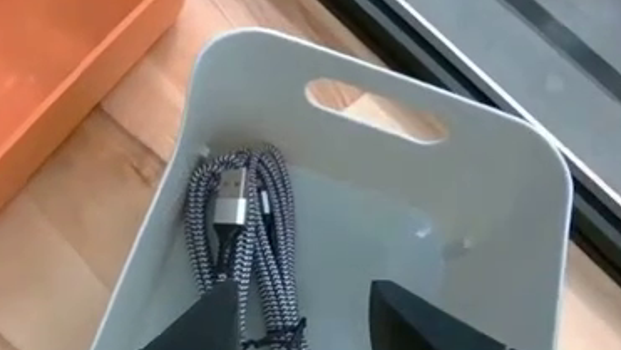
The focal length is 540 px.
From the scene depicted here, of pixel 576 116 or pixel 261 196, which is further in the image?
pixel 576 116

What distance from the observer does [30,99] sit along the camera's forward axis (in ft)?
0.81

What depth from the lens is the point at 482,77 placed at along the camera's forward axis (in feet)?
0.93

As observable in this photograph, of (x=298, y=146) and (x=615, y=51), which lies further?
(x=615, y=51)

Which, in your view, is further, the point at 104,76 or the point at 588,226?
the point at 588,226

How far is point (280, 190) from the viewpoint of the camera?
0.775 feet

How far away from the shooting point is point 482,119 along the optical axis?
204 mm

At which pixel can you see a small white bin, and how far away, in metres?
[467, 238], 0.244 metres

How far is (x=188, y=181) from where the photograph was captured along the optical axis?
0.727 ft

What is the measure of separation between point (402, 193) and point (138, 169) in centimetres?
12.1

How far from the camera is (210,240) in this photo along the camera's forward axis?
0.719ft

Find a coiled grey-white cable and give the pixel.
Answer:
[278,292]

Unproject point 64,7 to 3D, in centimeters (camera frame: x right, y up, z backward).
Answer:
(-12.4, 8.4, -27.0)

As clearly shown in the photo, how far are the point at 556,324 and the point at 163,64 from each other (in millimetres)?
206

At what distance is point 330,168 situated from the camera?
251 millimetres

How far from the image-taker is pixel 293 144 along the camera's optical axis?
0.24 m

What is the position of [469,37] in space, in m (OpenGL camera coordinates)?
(0.407, 0.352, -1.477)

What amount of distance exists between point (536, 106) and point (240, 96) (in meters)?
1.36

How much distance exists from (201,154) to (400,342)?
156mm
